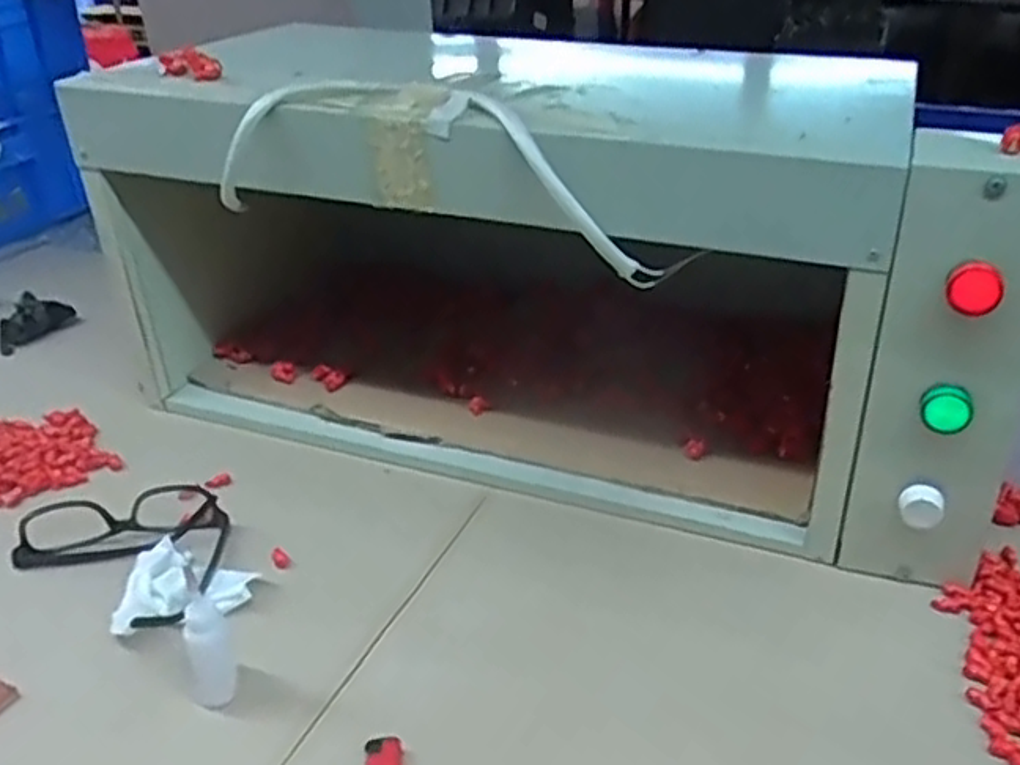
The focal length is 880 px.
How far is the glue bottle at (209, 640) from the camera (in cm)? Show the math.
Endpoints: (195, 587), (215, 708)
Real span ≈ 6.8 cm
Apparent span = √((215 − 195)² + (708 − 587)²) = 123 px
Depth = focal length × real span / apparent span = 880 × 6.8 / 123 = 48.7 cm
